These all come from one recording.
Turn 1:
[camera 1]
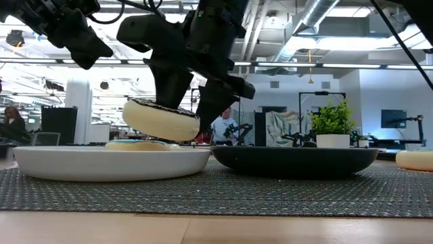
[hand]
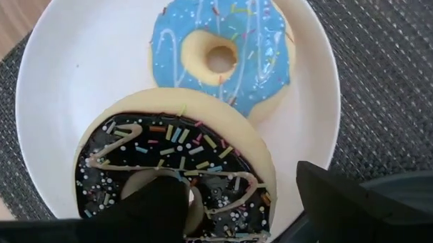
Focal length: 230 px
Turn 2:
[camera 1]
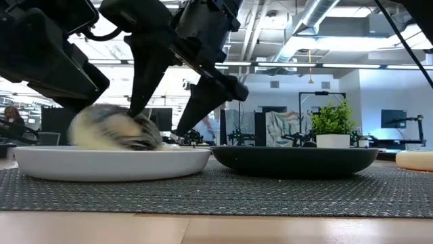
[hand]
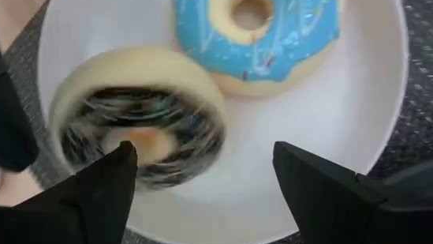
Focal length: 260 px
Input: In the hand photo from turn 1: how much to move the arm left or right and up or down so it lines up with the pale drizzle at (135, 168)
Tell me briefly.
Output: 0.042m to the left and 0.014m up to line up with the pale drizzle at (135, 168).
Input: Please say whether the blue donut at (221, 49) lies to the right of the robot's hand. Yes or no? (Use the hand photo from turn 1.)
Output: no
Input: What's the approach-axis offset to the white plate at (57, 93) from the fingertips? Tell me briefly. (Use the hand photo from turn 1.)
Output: About 0.057m, forward only.
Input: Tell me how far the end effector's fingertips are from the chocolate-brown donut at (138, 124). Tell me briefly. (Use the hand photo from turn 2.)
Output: The chocolate-brown donut at (138, 124) is 0.031m away.
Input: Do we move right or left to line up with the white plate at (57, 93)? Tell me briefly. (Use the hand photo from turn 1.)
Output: Left, no doubt.
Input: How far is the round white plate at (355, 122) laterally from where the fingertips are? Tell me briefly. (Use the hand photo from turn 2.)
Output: That's 0.072m to the right.
